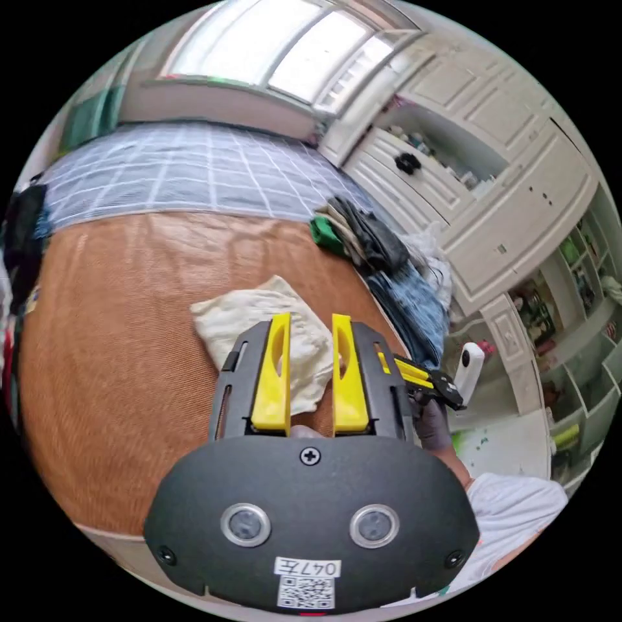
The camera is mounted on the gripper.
Query: When you look at this photo, can you tell me which of the two, the point at x=197, y=373 or the point at x=423, y=207, is positioned farther away from the camera that took it?
Result: The point at x=423, y=207
Query: Please tell me whether the point at x=177, y=280 or the point at x=300, y=196 is farther from the camera.
Result: The point at x=300, y=196
Query: please estimate depth for the point at x=370, y=237
Report lengths in m.
Result: 1.21 metres
Query: How far does the camera sit from the point at x=408, y=267 in m?
Result: 1.42 metres
Query: Does the point at x=178, y=444 lie beyond 0.2 metres of the camera? True or false?
Result: True
